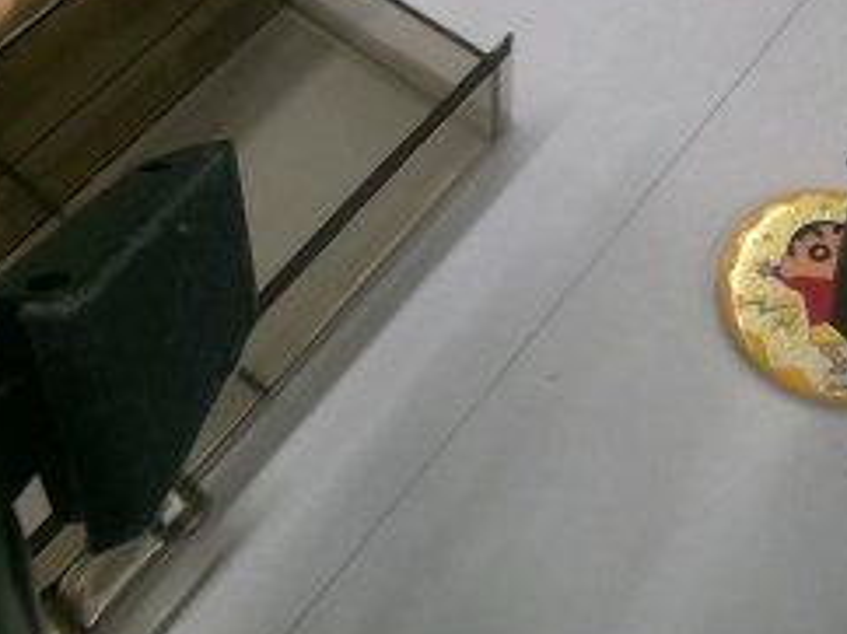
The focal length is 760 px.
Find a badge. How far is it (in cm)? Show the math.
Location: (782, 299)
Edges: (774, 198), (812, 398)
Apparent span = √((812 − 774)² + (398 − 198)²) = 204 px
Physical span ≈ 4.0 cm
Distance = focal length × physical span / apparent span = 760 × 4.0 / 204 = 14.9 cm
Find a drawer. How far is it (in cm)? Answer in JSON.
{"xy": [260, 173], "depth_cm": 16.7}
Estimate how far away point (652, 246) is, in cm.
15.6
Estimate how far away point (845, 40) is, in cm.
17.6
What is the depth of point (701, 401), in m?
0.142
